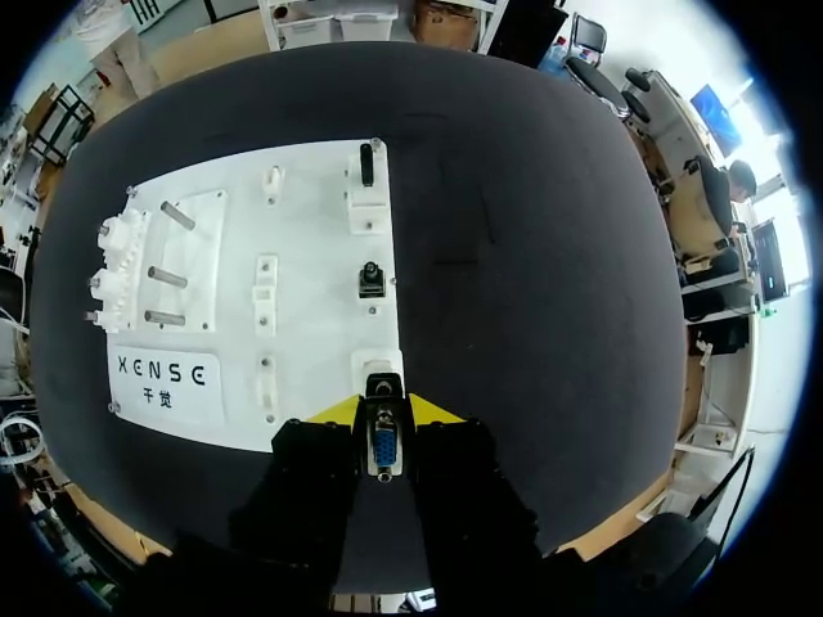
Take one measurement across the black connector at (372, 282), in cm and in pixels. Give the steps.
Real span ≈ 2.3 cm
Edges: (372, 261), (372, 297)
Span in the image = 297 - 261 = 36 px
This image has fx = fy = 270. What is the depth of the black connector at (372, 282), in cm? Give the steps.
Depth = focal length × real span / span in the image = 270 × 2.3 / 36 = 17.2 cm
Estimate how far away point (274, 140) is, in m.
0.209
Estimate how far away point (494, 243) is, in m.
0.215
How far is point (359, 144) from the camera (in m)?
0.207
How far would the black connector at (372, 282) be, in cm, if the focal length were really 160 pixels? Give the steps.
Depth = focal length × real span / span in the image = 160 × 2.3 / 36 = 10.2 cm
